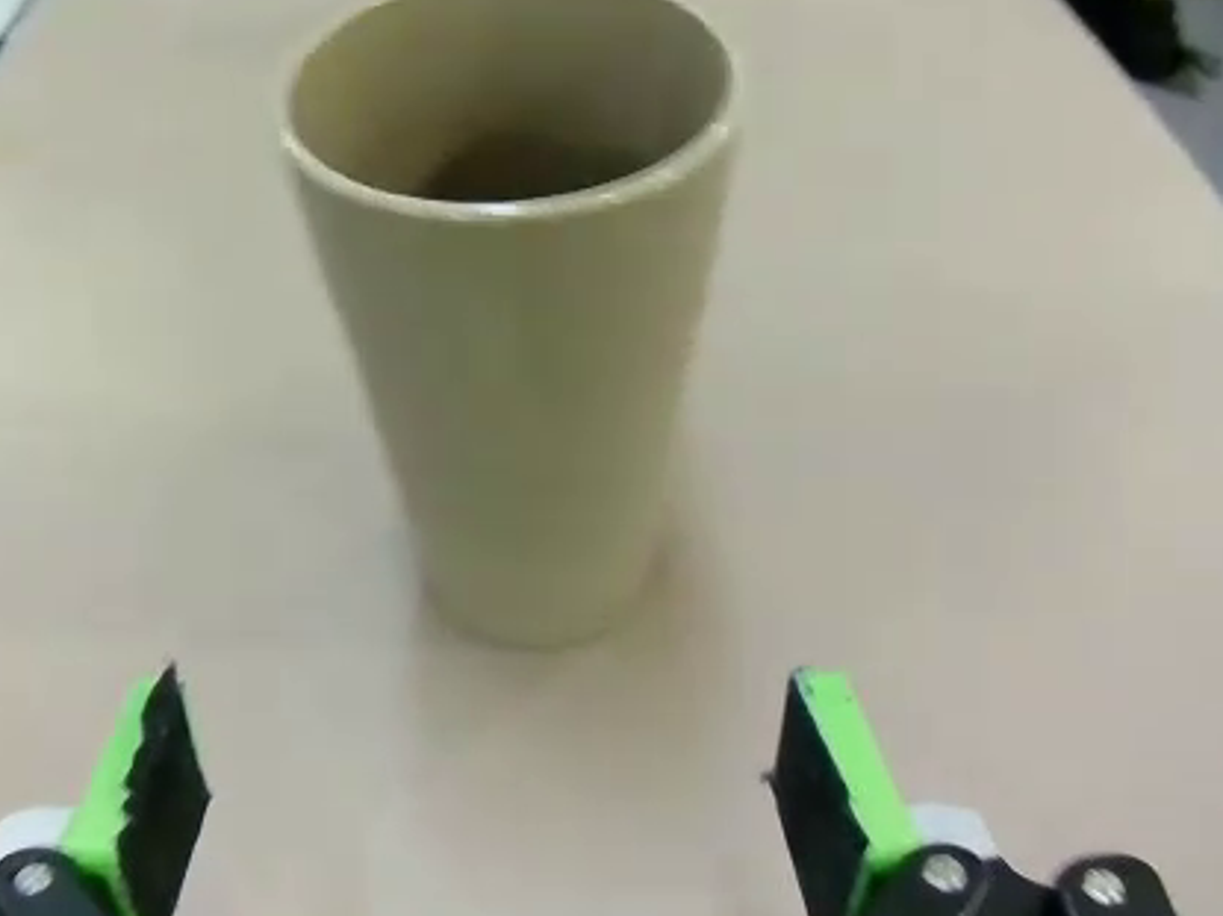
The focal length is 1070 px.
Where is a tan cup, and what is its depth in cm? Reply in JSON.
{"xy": [505, 142], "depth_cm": 24.5}
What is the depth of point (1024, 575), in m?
0.281
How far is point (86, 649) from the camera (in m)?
0.292
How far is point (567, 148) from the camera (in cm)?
24.3
